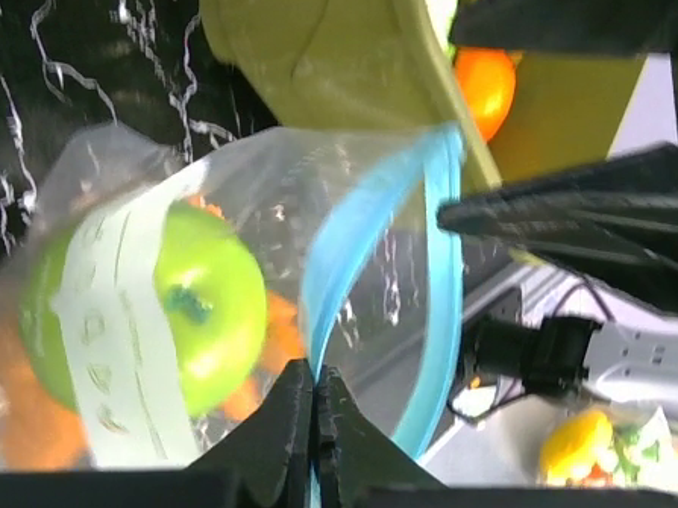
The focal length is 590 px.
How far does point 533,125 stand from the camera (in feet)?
1.61

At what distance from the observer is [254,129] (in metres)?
0.41

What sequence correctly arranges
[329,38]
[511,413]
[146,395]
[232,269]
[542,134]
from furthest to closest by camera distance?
1. [511,413]
2. [542,134]
3. [329,38]
4. [232,269]
5. [146,395]

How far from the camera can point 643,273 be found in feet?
0.60

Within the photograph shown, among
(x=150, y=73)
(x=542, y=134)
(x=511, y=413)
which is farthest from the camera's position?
(x=511, y=413)

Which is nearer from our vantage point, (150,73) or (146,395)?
(146,395)

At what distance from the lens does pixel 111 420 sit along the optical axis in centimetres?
16.2

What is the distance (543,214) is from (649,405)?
0.77 m

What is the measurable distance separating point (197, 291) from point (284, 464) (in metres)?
0.10

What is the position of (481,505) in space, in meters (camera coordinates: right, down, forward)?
(0.008, 0.014, 0.033)

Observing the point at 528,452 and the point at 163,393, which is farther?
the point at 528,452

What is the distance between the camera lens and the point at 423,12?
253mm

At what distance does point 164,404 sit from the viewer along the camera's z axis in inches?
6.33

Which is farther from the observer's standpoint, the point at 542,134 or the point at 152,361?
the point at 542,134

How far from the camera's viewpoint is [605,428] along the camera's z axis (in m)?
0.80

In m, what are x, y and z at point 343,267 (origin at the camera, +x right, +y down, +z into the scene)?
(0.001, 0.003, 0.137)

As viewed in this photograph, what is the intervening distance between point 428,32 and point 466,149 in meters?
0.06

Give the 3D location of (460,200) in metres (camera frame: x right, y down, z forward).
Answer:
(0.035, -0.015, 0.176)

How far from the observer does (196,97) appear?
37.0 cm

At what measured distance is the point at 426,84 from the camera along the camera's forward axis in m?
0.28

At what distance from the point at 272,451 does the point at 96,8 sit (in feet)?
1.00

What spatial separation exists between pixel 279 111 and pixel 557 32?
19.9 centimetres

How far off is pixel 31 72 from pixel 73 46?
2.7 centimetres
